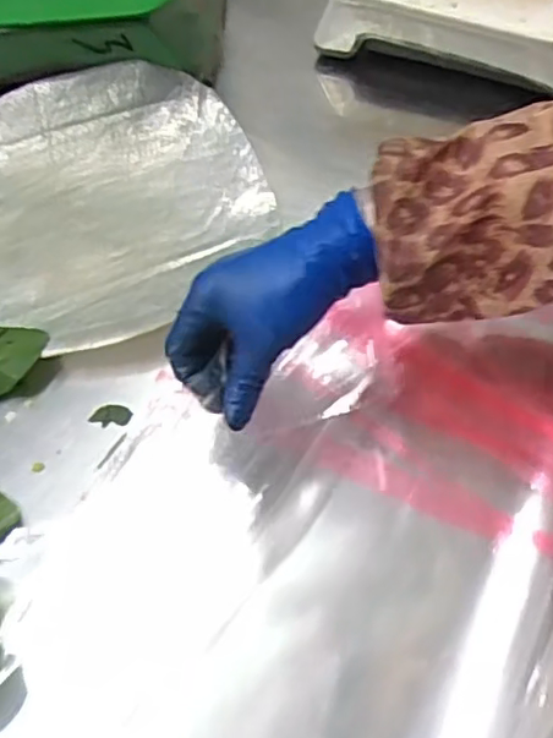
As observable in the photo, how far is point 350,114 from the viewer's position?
25.93 inches

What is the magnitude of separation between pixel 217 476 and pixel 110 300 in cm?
15.8

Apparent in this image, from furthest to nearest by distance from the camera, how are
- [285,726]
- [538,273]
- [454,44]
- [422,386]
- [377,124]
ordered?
[377,124] → [454,44] → [422,386] → [285,726] → [538,273]

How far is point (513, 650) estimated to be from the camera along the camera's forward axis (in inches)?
15.93

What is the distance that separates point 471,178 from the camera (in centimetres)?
35.7

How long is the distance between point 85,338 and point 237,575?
0.192 meters

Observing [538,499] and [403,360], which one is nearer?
[538,499]

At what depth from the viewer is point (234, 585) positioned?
45.0 cm

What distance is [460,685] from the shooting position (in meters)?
0.404

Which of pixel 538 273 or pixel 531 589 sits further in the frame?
pixel 531 589

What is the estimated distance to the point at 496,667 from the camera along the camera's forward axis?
40.2 cm

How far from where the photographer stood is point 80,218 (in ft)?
1.913

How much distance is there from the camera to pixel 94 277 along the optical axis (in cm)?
55.4

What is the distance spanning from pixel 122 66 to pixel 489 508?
0.444 meters

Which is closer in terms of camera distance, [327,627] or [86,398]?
[327,627]

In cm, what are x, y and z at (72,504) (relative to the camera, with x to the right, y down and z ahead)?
(-13.3, 8.8, 48.2)

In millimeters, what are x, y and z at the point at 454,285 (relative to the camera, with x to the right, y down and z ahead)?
(92, -43, 371)

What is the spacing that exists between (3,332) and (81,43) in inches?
9.53

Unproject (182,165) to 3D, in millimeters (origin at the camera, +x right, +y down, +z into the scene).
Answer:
(-77, -167, 588)

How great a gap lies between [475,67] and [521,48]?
0.173 ft

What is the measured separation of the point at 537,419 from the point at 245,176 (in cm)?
29.2

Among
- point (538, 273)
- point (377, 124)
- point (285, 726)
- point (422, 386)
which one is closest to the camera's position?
point (538, 273)

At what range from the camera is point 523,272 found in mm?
366
